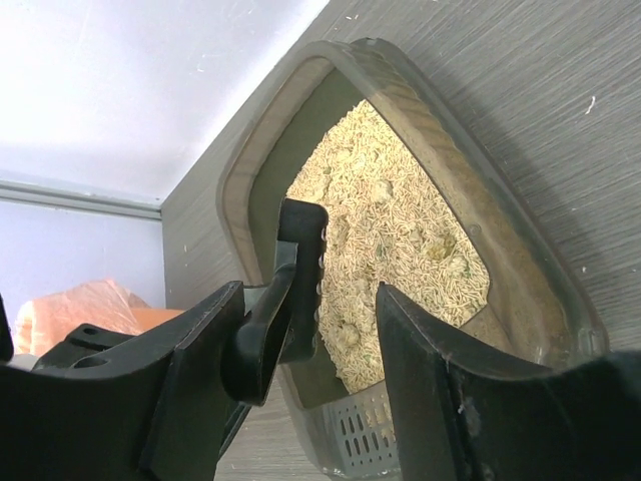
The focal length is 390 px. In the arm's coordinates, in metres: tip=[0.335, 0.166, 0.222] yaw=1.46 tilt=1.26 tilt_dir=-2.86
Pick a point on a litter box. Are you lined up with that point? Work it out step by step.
Litter box: at (539, 318)
Going straight down, the gripper lands at: (309, 292)
Offset right in the picture ≈ 0.033 m
Offset up in the picture ≈ -0.009 m
Picture right, in the arm's axes = (cos(yaw), sin(yaw)) = (cos(1.46), sin(1.46)) = (0.111, 0.994)
Picture up, in the arm's axes = (-sin(yaw), cos(yaw)) = (-0.994, 0.111)
Move = offset right × picture right + offset up × picture up = 0.033 × (0.111, 0.994) + (-0.009) × (-0.994, 0.111) = (0.013, 0.032) m
Goal = tip + move = (0.335, 0.166) + (0.013, 0.032) = (0.348, 0.198) m
Length of the move = √(0.013² + 0.032²) = 0.035 m
Lined up (within 0.02 m)? 0.035 ≥ 0.02, so no
